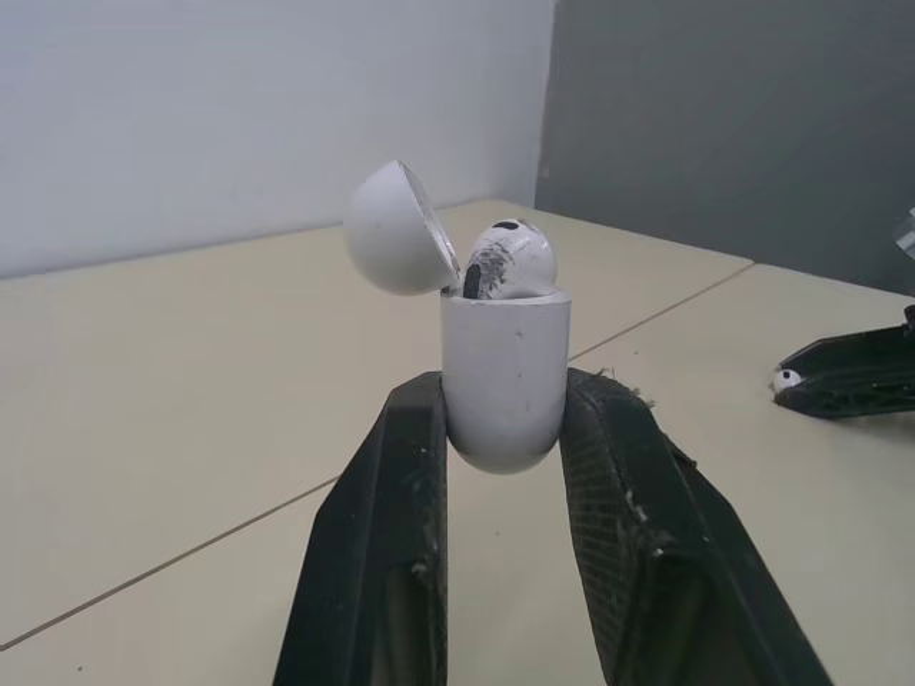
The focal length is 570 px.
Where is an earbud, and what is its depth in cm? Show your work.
Location: (512, 257)
Opposite edges: (471, 259), (555, 259)
Size in pixels = 555 - 471 = 84 px
Actual size: about 1.3 cm
Depth = focal length * actual size / size in pixels = 570 * 1.3 / 84 = 8.8 cm
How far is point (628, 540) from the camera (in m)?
0.061
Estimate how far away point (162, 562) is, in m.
0.209
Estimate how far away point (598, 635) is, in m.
0.072
